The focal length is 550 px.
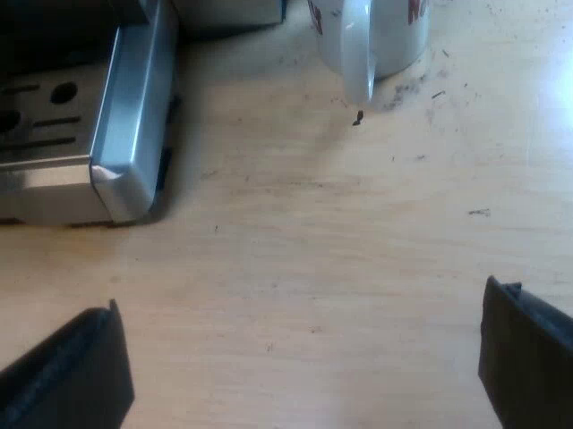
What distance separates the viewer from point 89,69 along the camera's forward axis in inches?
14.34

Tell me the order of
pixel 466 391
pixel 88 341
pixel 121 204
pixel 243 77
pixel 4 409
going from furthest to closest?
pixel 243 77, pixel 121 204, pixel 466 391, pixel 88 341, pixel 4 409

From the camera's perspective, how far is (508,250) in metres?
0.316

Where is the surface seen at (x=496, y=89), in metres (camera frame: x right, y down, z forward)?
(0.135, -0.090, 0.369)

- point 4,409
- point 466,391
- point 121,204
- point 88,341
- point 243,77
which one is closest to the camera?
point 4,409

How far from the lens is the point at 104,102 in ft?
1.142

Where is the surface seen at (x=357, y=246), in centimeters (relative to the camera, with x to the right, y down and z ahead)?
(3.9, 1.4, 33.5)

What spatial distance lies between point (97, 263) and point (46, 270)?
0.036 m

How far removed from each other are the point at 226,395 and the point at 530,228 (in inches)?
7.83

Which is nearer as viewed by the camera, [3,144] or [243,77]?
[3,144]

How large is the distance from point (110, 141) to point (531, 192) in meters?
0.257

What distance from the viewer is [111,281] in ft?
1.171

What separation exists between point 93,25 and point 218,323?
8.79 inches

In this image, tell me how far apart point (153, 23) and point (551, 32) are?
27.6cm

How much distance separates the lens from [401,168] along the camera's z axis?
35.5 centimetres

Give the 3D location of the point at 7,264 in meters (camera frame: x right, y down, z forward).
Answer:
(-0.196, 0.028, 0.378)

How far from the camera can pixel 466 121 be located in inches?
14.25

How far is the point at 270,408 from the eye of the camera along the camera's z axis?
301mm

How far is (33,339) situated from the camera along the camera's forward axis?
0.348m

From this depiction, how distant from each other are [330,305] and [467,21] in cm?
23.6

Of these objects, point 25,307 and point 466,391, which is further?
point 25,307

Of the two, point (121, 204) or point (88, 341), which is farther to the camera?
point (121, 204)

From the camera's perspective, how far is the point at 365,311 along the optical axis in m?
0.316
